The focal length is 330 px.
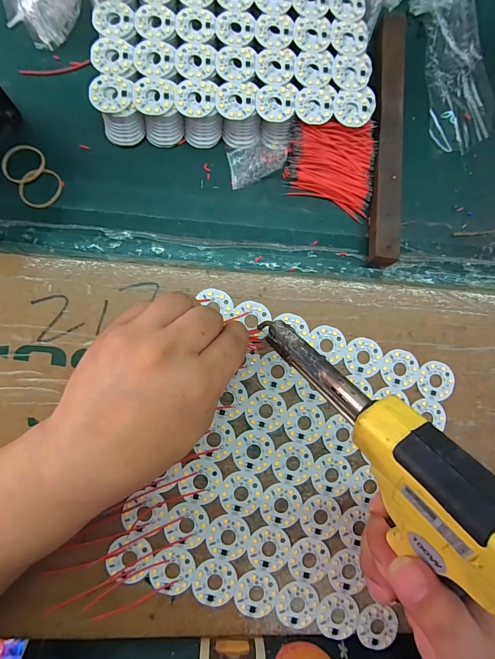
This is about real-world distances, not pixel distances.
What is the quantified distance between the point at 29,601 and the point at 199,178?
32.4cm

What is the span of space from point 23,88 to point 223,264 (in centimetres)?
21.1

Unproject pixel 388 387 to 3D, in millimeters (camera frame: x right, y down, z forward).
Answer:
(110, 45, 256)

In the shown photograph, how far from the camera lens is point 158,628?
0.731 feet

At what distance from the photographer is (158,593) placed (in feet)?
0.74

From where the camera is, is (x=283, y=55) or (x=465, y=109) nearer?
(x=283, y=55)

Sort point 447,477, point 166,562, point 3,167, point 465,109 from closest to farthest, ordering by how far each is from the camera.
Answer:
point 447,477 < point 166,562 < point 3,167 < point 465,109

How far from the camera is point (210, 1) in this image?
265 millimetres

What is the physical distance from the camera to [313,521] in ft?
0.79

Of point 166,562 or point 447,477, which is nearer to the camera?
point 447,477

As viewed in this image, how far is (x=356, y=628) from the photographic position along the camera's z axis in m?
0.23

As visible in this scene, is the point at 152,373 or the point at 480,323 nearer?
the point at 152,373

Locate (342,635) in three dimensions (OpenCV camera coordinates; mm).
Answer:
(68, 218, 231)

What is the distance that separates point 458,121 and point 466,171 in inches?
1.81

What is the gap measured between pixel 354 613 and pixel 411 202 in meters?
0.32

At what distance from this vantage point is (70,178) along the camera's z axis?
0.26 meters

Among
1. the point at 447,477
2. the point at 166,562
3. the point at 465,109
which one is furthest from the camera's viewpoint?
the point at 465,109

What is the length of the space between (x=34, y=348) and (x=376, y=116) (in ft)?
1.06

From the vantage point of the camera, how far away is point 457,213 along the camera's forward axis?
285 mm

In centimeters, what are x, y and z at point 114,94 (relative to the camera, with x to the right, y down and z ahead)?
(-9.8, -17.4, 24.9)

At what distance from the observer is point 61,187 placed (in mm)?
259

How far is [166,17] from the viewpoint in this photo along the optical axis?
0.853 ft

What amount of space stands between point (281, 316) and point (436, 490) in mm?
154
